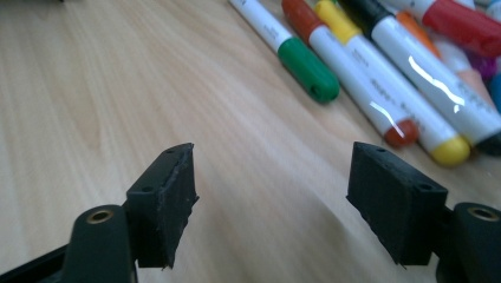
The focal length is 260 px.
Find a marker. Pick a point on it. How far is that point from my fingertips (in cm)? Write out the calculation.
Where the fingertips would meet: pixel (270, 156), depth: about 11.2 cm
Marker: pixel (301, 61), depth: about 14.9 cm
Forward = object depth - fingertip depth = 14.9 - 11.2 = 3.7 cm
Right of the fingertips: about 2.1 cm
Down from the fingertips: about -5.3 cm
Total distance = sqrt(forward^2 + right^2 + down^2) = sqrt(3.7^2 + 2.1^2 + (-5.3)^2) = 6.8 cm
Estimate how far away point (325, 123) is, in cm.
14.2
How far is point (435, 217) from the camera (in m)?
0.07
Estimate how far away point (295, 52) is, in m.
0.15
